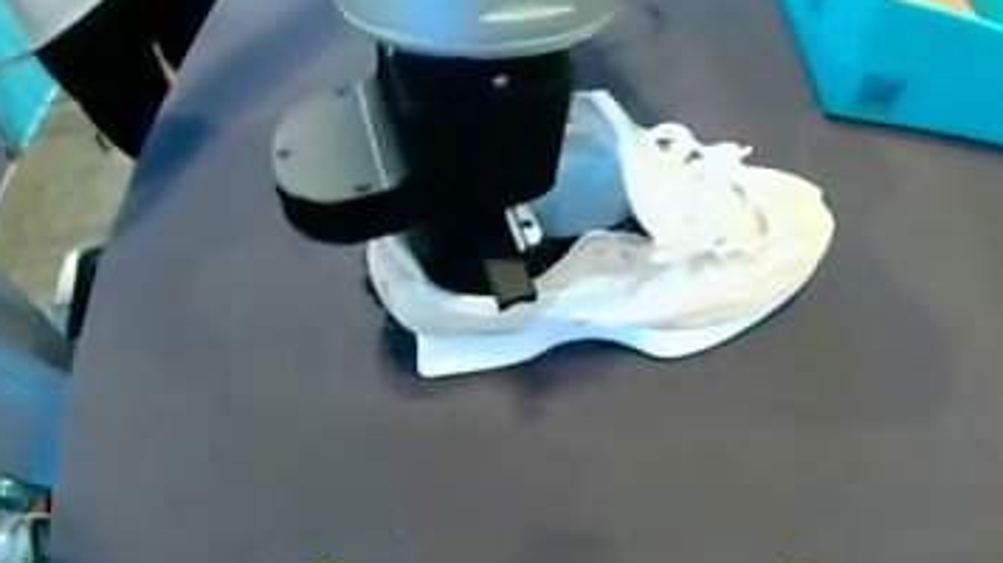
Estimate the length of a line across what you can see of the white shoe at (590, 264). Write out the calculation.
True size ≈ 23.0 cm
Endpoints: (436, 376), (745, 154)
Size in pixels = √((745 - 436)² + (376 - 154)²) = 380 px
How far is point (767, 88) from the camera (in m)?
0.46
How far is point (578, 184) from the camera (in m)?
0.33
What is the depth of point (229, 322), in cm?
38.7
